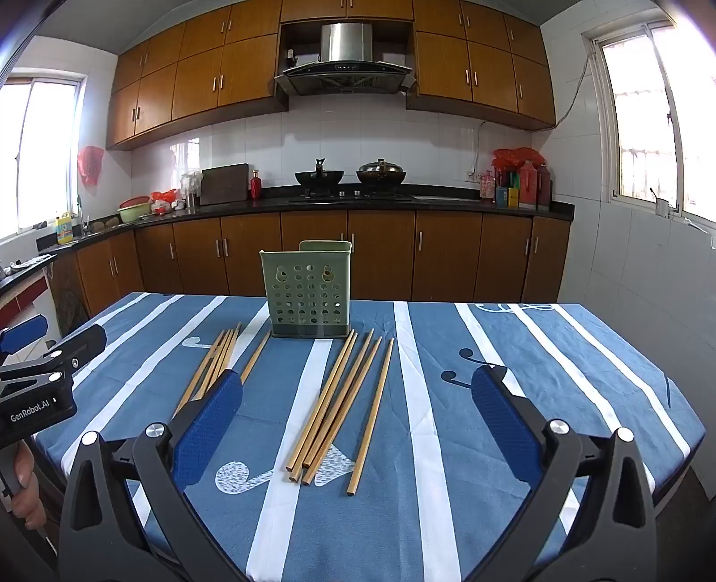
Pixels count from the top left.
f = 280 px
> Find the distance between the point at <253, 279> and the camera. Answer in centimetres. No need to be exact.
About 161 centimetres.
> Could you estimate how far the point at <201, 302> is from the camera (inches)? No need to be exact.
About 22 inches.
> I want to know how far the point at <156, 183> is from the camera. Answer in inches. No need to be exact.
About 74 inches.
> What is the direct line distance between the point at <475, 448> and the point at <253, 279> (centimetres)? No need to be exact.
About 160 centimetres.
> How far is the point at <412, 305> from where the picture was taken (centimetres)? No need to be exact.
About 56 centimetres.
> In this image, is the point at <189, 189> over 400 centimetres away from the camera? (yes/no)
No.
